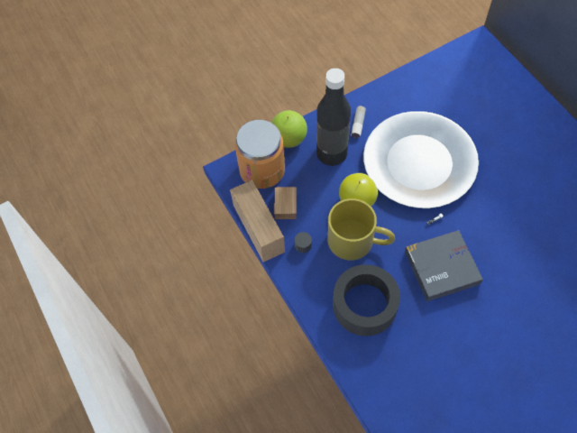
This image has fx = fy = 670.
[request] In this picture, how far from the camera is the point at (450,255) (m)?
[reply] 1.17 m.
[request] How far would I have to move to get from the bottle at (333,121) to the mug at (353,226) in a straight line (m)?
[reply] 0.20 m.
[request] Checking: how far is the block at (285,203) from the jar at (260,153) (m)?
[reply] 0.11 m.
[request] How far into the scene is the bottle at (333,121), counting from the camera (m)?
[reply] 1.17 m.
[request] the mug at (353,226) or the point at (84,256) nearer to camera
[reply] The mug at (353,226).
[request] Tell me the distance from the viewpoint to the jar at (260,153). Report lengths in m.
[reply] 1.18 m.
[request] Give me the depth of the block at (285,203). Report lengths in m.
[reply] 1.24 m.
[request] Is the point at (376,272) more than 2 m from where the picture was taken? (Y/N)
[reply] N.
